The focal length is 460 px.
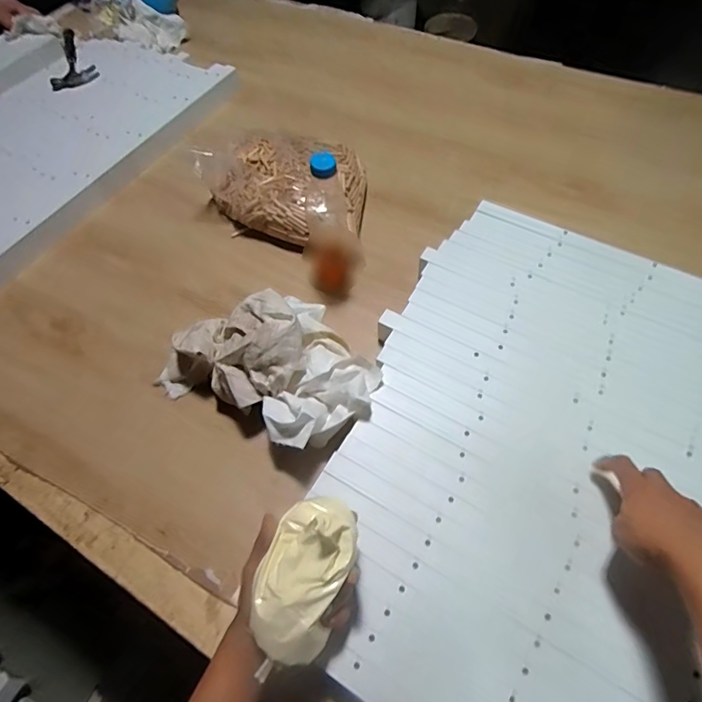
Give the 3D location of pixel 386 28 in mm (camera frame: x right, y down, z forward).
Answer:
(88, -783, 1084)

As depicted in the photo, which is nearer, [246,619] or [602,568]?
[246,619]

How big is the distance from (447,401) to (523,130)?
62.7 cm

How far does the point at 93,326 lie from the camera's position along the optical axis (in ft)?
2.338

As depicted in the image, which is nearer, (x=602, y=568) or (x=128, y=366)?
(x=602, y=568)

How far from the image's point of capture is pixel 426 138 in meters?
0.864

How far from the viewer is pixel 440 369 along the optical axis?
1.944 feet

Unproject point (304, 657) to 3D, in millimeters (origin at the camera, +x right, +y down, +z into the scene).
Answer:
(-38, 253, 396)

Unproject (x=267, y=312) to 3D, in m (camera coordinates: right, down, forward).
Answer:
(-0.104, -0.049, 0.577)

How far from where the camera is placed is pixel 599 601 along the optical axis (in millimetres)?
456

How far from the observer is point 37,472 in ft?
2.024

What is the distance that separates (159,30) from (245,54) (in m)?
0.196

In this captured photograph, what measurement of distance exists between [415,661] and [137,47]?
4.053ft

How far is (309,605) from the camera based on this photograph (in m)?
0.395

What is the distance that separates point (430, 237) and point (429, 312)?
8.34 inches

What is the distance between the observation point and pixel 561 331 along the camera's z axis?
599 mm

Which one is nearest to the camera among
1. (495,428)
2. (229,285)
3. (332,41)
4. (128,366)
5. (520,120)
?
(495,428)

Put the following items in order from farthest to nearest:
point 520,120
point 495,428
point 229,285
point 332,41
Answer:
1. point 332,41
2. point 520,120
3. point 229,285
4. point 495,428

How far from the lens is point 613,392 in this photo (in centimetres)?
55.5

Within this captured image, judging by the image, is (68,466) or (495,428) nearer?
(495,428)

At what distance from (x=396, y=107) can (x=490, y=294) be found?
0.492 m

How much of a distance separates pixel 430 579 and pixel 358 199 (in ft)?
1.836

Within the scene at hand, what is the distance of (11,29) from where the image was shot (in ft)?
3.346
